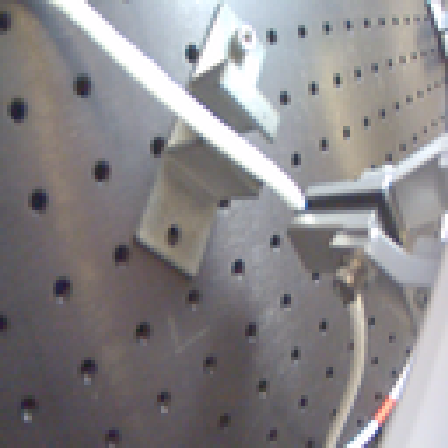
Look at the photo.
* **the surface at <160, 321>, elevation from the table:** 0 inches.
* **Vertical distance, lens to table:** 5 inches.
